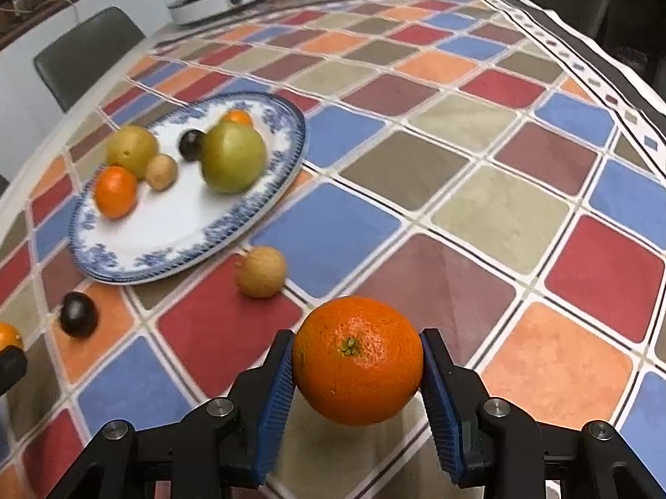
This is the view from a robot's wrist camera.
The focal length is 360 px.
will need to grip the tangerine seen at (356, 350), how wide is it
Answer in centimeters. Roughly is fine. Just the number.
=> 4
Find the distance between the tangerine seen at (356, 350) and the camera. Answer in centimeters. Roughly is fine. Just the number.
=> 9
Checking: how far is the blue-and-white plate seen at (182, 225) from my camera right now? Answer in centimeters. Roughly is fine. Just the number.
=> 23
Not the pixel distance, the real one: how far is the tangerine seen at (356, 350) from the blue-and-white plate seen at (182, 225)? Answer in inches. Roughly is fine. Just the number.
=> 7
